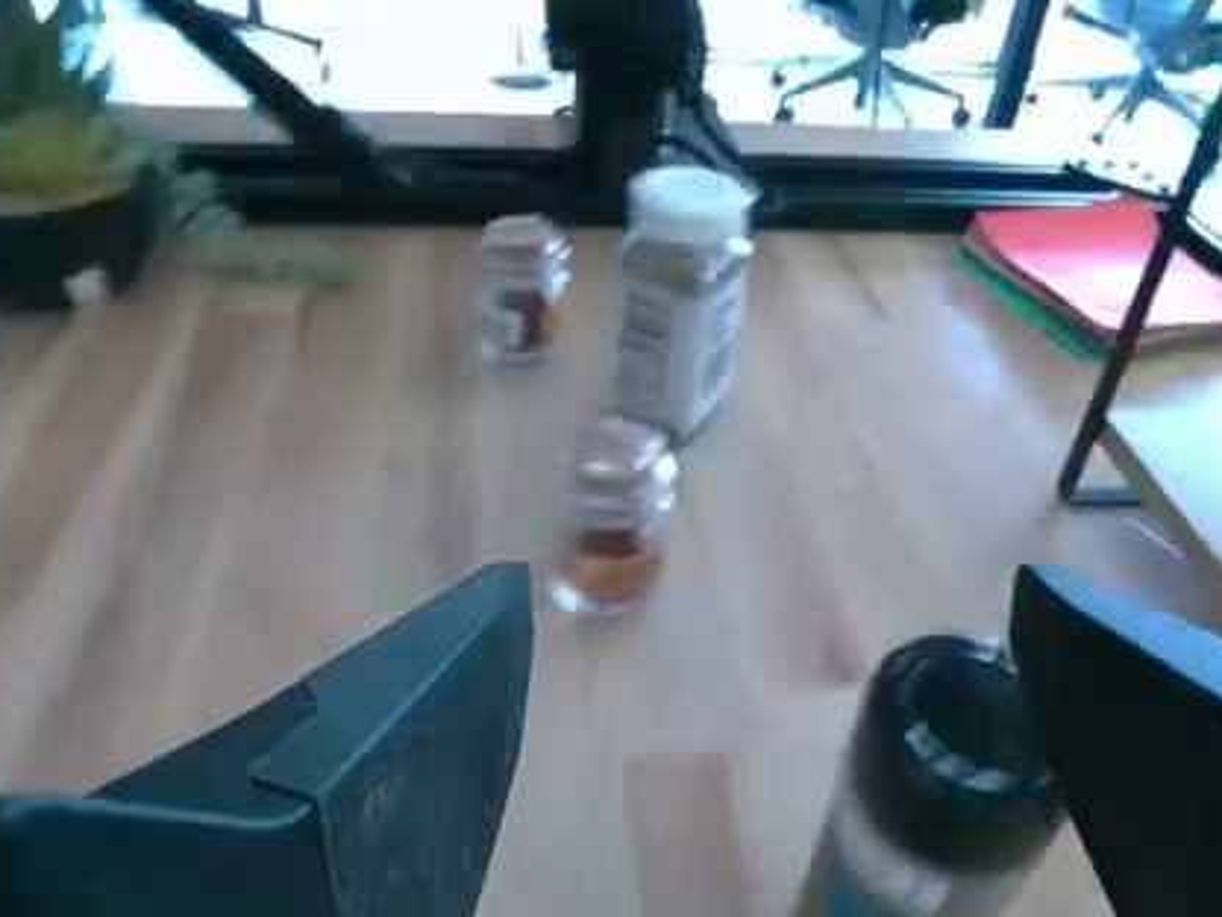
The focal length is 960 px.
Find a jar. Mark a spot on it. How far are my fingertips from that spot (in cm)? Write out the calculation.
Where the fingertips would meet: pixel (782, 608), depth ≈ 10.9 cm
Jar: pixel (935, 792), depth ≈ 17.2 cm
Forward = object depth − fingertip depth = 17.2 − 10.9 = 6.3 cm
Right of the fingertips ≈ 3.4 cm
Down from the fingertips ≈ 4.4 cm
Total distance = √(forward² + right² + down²) = √(6.3² + 3.4² + 4.4²) = 8.4 cm
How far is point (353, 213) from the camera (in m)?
0.548
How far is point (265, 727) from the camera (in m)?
0.067
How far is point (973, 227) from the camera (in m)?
0.583
